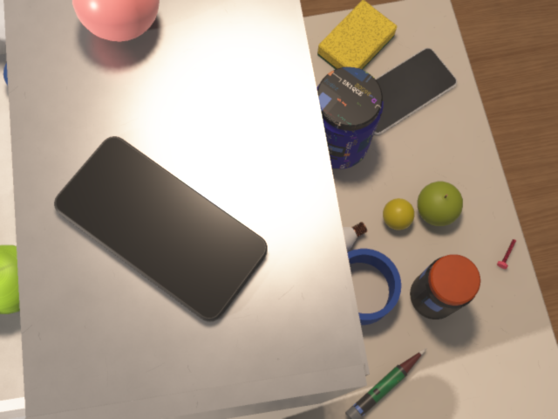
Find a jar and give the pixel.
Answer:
(445, 286)

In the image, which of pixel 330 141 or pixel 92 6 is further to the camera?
pixel 330 141

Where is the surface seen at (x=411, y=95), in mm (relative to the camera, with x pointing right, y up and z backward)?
(192, 164, -1033)

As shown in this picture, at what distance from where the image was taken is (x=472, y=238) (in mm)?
981

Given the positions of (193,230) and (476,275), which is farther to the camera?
(476,275)

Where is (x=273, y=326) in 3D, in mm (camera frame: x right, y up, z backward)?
(-4, -85, -519)

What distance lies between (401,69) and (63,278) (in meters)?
0.668

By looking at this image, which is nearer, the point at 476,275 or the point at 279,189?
the point at 279,189

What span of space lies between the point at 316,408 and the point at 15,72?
560mm

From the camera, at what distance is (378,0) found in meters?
1.961

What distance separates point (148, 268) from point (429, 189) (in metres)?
0.524

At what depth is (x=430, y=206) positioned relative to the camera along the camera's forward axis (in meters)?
0.942

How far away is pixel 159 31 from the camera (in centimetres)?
58.7

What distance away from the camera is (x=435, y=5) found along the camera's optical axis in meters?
1.086

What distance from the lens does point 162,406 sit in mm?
501

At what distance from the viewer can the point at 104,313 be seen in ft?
1.704

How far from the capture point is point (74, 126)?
1.841 feet

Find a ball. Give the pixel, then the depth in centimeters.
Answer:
[398,214], 94.5 centimeters

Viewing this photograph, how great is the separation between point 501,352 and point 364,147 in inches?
12.68
